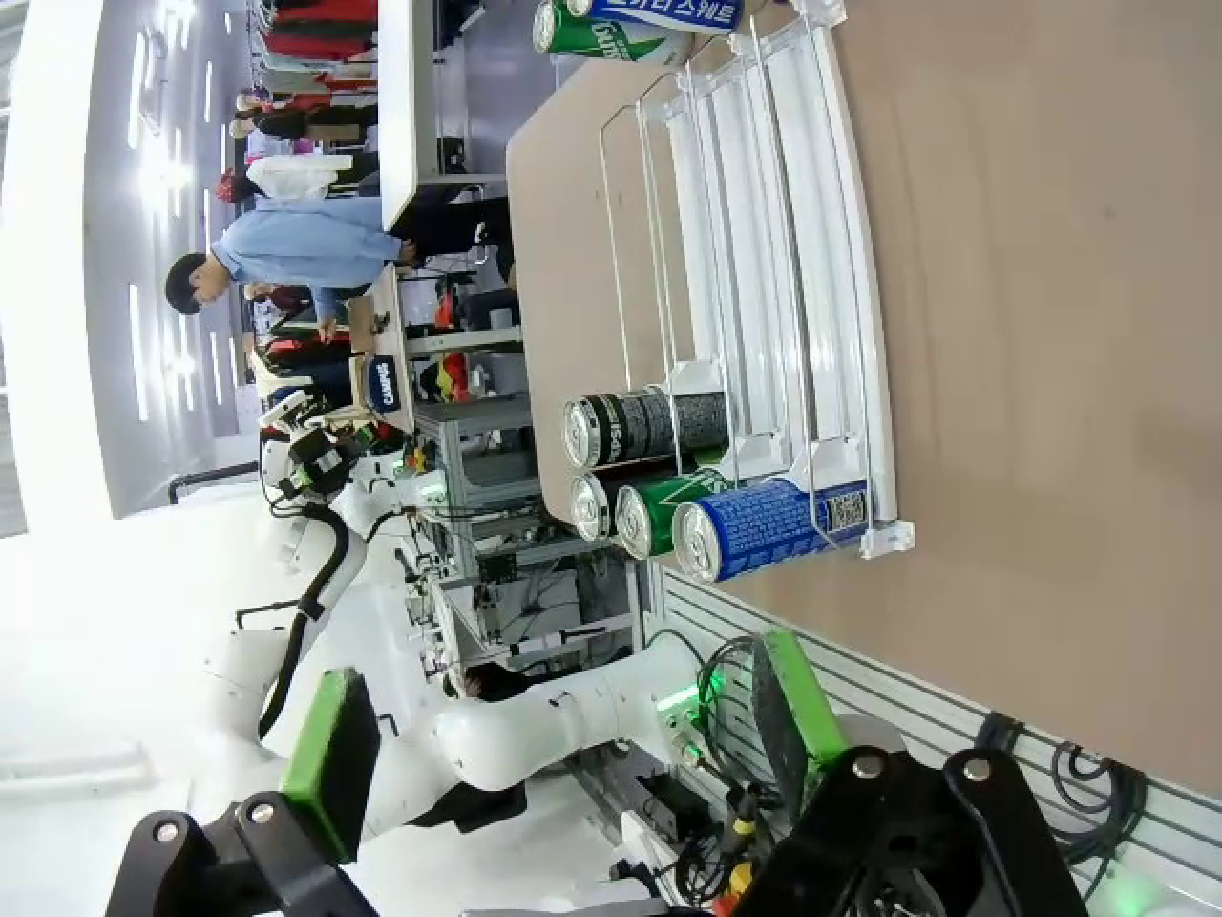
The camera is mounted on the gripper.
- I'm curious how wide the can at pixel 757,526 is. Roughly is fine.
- About 5 cm.
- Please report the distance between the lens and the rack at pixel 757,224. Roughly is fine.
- 51 cm from the camera.
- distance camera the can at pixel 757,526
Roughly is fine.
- That's 40 cm.
